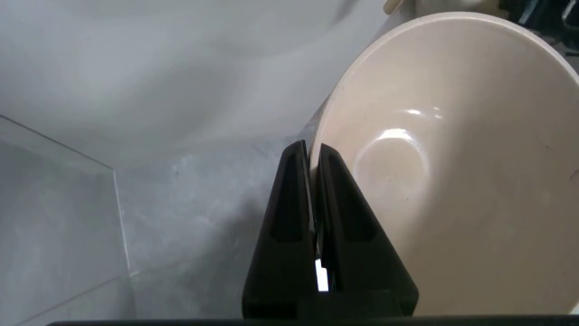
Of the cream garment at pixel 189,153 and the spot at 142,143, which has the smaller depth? No cream garment visible
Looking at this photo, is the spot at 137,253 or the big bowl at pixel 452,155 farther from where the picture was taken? The spot at 137,253
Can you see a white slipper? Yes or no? No
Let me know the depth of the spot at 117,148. About 0.428 meters
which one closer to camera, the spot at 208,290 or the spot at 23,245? The spot at 23,245
